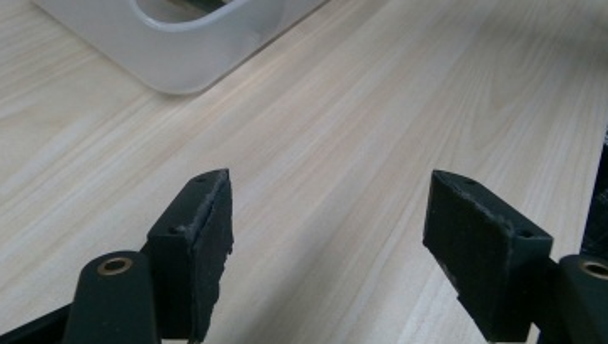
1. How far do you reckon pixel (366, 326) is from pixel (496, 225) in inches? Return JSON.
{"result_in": 3.7}
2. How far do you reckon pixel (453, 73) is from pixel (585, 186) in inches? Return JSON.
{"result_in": 4.0}
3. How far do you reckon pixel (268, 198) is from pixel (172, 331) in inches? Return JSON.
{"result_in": 4.2}
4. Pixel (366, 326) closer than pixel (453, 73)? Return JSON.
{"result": true}
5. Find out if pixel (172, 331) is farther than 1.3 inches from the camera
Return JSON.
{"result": true}
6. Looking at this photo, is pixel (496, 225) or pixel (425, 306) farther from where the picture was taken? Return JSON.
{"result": "pixel (425, 306)"}
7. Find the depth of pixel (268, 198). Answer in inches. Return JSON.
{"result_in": 6.8}
